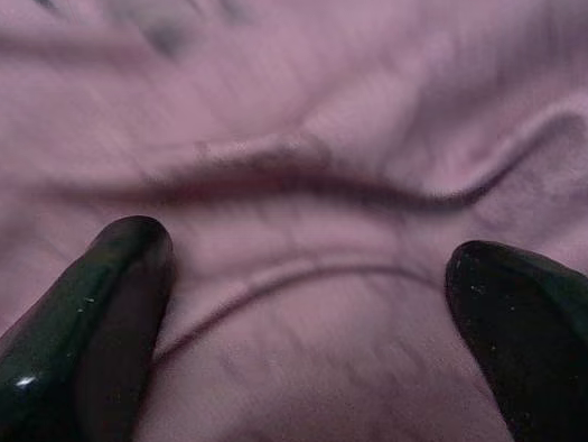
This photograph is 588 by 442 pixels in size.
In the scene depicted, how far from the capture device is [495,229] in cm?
10.2

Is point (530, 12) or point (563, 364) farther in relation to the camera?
point (530, 12)

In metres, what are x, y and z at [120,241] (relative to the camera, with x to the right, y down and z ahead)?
(-0.030, 0.004, 0.078)

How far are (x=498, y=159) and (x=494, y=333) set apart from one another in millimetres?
39

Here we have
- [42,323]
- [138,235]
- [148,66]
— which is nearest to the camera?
[42,323]

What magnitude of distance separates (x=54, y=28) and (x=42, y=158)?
1.17 inches

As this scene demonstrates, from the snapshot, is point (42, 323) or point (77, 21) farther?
point (77, 21)

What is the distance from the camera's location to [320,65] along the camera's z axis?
10.3cm

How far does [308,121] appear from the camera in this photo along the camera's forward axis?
94 mm

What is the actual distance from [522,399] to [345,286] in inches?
1.52

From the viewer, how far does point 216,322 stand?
8.9cm

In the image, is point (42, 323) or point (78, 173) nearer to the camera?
point (42, 323)

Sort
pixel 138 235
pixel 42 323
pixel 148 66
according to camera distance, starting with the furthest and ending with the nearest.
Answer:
1. pixel 148 66
2. pixel 138 235
3. pixel 42 323

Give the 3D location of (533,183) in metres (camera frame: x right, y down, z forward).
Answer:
(0.053, -0.008, 0.102)

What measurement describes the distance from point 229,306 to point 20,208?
49 mm

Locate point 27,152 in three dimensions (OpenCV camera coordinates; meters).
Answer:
(-0.057, -0.015, 0.096)

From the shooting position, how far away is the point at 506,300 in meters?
0.080

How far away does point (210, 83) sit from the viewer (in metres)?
0.104

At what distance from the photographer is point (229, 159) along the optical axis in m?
0.093

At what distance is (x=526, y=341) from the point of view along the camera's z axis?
7.5 centimetres

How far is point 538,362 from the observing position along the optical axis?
0.073 m

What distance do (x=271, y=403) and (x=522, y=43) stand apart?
3.58 inches
